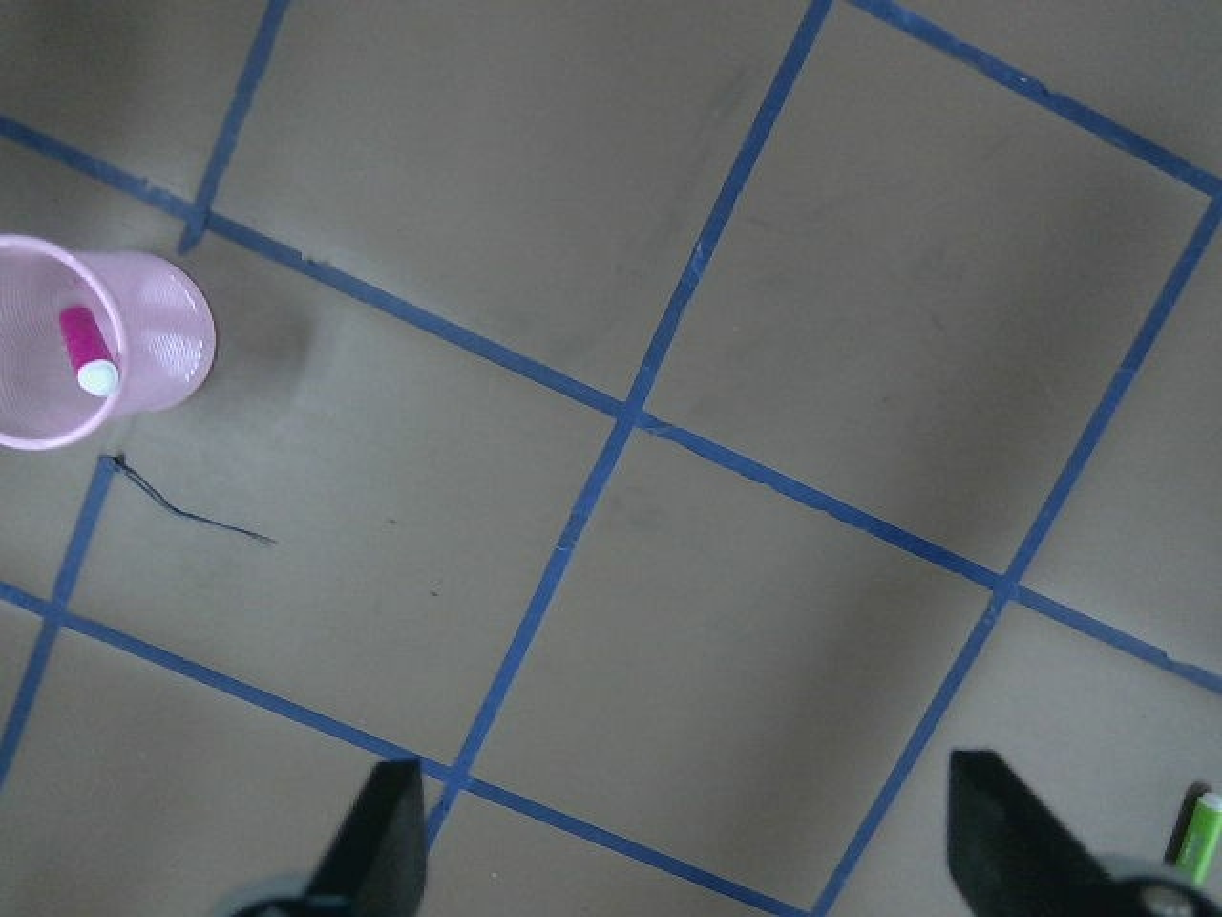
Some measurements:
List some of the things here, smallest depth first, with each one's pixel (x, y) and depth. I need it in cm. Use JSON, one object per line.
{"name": "pink marker", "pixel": [96, 371], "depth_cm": 36.0}
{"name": "pink plastic cup", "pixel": [157, 325], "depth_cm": 40.4}

